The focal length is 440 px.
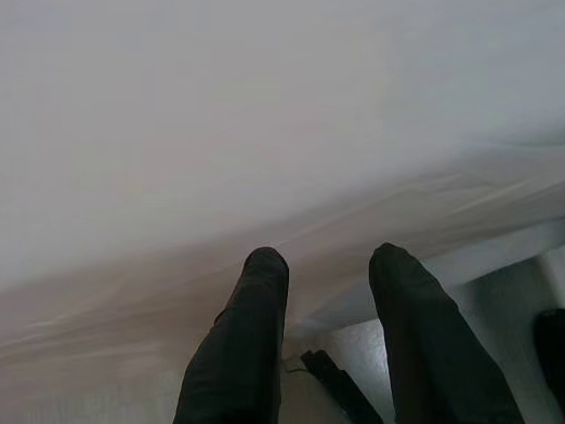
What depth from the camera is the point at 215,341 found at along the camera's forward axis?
69 mm

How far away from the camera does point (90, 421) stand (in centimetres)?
59.0

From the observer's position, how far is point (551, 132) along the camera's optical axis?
0.580 ft

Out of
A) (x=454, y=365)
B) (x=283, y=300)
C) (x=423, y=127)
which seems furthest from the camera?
(x=423, y=127)

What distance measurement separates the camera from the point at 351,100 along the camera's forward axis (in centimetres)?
17.7

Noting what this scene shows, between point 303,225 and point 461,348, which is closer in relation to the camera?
point 461,348

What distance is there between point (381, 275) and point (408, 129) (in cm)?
9.8

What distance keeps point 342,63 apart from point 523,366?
0.564 m

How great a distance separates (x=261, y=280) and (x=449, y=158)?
0.120m

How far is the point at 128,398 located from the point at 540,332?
0.569 metres

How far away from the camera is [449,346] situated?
2.61 inches

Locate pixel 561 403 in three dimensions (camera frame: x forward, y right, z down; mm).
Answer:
(559, 362, 250)

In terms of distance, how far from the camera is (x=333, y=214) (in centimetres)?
18.4

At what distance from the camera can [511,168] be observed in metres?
0.186

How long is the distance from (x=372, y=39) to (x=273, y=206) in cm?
8.1

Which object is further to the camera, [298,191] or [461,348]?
[298,191]

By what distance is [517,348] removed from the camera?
586 mm

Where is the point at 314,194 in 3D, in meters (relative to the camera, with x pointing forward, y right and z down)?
(0.175, 0.013, -0.007)

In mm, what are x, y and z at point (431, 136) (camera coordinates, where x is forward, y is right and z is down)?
(174, 59, -30)

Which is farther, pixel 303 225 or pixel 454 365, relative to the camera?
pixel 303 225

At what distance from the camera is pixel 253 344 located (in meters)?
0.068

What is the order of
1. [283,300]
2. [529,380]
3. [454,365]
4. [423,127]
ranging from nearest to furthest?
[454,365], [283,300], [423,127], [529,380]

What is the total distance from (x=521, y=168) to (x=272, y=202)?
10.8 centimetres
